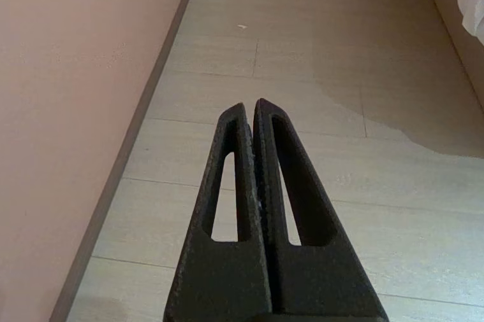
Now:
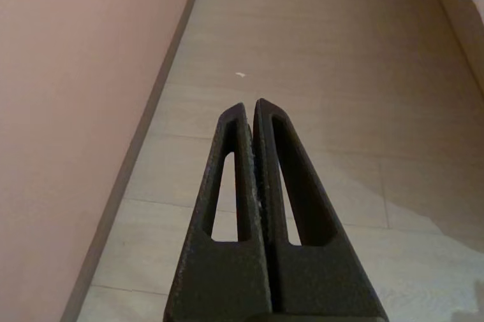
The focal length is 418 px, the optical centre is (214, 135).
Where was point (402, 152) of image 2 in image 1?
[379, 83]
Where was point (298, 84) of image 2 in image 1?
[293, 34]
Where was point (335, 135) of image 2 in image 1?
[323, 71]
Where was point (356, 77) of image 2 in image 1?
[343, 28]
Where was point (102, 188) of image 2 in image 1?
[130, 101]
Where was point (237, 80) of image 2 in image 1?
[239, 31]
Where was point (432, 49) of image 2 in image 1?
[410, 6]
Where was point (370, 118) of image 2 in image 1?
[353, 58]
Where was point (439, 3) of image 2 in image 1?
out of view
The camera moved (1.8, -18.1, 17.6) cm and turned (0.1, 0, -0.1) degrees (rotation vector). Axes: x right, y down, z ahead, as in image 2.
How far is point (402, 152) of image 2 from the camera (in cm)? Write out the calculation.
In image 1: (379, 83)
Lens distortion: small
Without the rotation = (379, 83) rotated by (-0.1, 0, 0.1) degrees = (379, 84)
Parallax in y = 84 - 152 = -68 px
Pixels from centre = 84 - 135 = -51 px
Depth = (focal length · move down - pixels from centre · move ahead) / parallax = (418 · (-18.1) - (-51) · 17.6) / (-68) = (-7565.8 - (-897.6)) / (-68) = -6668.2 / (-68) = 98.1 cm
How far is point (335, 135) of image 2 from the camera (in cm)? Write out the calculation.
In image 1: (323, 71)
Lens distortion: small
Without the rotation = (323, 71) rotated by (-0.1, 0, 0.1) degrees = (323, 72)
Parallax in y = 72 - 135 = -63 px
Pixels from centre = 72 - 135 = -63 px
Depth = (focal length · move down - pixels from centre · move ahead) / parallax = (418 · (-18.1) - (-63) · 17.6) / (-63) = (-7565.8 - (-1108.8)) / (-63) = -6457 / (-63) = 102.5 cm
